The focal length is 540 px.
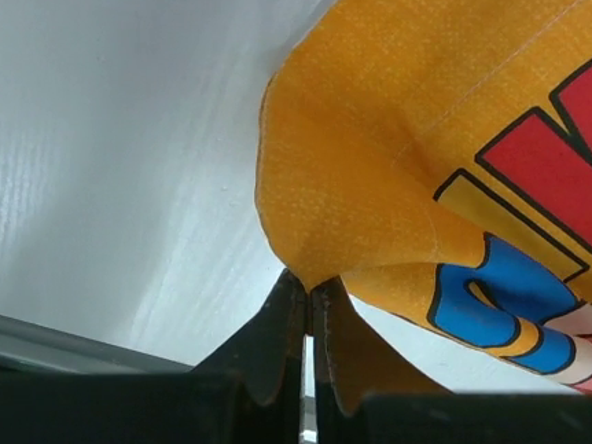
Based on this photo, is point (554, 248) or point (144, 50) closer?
point (144, 50)

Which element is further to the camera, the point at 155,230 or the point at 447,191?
the point at 155,230

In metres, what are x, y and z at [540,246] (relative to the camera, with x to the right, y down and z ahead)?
(0.083, 0.008, 0.180)

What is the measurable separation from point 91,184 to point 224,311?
0.075 m

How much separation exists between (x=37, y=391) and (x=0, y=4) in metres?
0.142

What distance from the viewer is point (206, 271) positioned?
20.6 cm

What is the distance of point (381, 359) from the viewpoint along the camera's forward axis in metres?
0.083

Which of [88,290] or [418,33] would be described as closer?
[418,33]

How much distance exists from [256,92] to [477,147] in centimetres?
6.7

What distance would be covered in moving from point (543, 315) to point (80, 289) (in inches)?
6.85

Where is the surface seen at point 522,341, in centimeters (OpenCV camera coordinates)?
(7.1, 3.8, 16.7)

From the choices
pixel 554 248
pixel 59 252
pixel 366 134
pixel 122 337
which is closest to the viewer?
pixel 366 134

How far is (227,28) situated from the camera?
0.144 metres

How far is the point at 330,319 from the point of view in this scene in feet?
0.334

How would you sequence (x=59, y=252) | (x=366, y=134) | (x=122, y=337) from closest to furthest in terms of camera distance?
(x=366, y=134) < (x=59, y=252) < (x=122, y=337)

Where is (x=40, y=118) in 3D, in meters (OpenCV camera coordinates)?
(-0.079, -0.032, 0.165)

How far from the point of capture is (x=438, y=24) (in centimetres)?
13.7

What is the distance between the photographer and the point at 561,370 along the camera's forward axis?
0.175m

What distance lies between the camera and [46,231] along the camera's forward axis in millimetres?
196

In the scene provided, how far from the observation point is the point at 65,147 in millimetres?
172

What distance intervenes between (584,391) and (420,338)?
20.0cm

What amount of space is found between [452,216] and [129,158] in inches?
4.07

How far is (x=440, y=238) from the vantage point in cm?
14.9
